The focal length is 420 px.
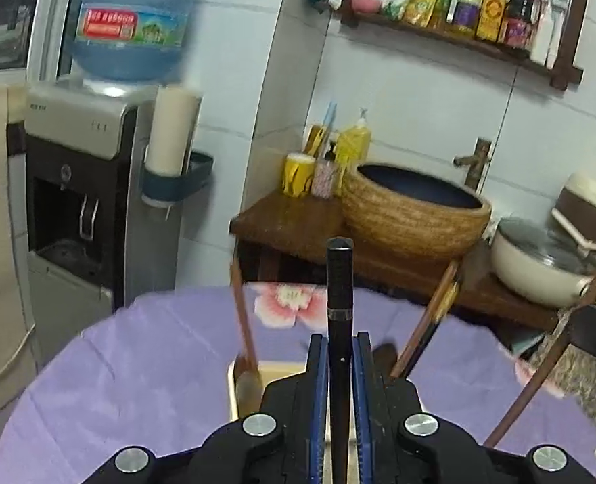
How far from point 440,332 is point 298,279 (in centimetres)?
43.4

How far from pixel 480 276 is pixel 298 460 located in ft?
3.101

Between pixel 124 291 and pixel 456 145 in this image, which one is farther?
pixel 456 145

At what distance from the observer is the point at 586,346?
134 mm

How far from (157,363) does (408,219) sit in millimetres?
589

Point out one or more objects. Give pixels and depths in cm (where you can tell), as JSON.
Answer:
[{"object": "water dispenser", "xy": [86, 189]}, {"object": "pan", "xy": [539, 257], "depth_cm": 77.0}, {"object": "purple flowered table", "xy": [106, 392], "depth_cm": 41.1}, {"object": "cream utensil holder", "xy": [236, 386], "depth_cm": 28.0}, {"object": "woven basin", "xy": [417, 216], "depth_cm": 84.5}, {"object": "black chopstick", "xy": [341, 298], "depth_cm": 10.8}]

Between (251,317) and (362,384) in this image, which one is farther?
(251,317)

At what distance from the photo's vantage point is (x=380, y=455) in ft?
0.224

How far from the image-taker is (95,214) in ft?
2.674

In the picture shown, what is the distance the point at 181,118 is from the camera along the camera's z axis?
2.444ft

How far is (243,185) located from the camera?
98.4cm

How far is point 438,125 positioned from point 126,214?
0.898 m

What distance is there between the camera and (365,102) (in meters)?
1.205

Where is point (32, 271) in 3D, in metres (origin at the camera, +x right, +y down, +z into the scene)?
(-0.689, 0.075, 0.914)

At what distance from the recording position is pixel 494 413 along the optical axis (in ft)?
1.590

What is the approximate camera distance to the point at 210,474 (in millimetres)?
63

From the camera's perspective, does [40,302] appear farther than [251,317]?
Yes

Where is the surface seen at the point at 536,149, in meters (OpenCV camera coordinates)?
(0.718, -0.282, 1.091)
